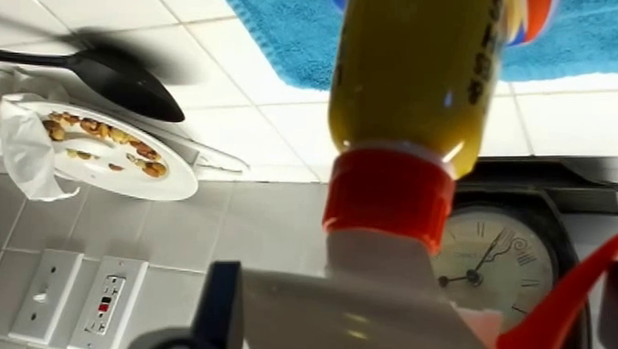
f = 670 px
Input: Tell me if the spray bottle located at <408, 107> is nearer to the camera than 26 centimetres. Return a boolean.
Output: true
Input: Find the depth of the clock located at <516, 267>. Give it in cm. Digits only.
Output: 55.5
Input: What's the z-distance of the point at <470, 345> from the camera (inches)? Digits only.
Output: 5.9
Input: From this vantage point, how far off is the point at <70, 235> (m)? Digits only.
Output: 0.894
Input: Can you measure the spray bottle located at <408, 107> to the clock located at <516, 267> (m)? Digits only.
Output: 0.419
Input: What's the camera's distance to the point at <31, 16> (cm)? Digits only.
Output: 57.2
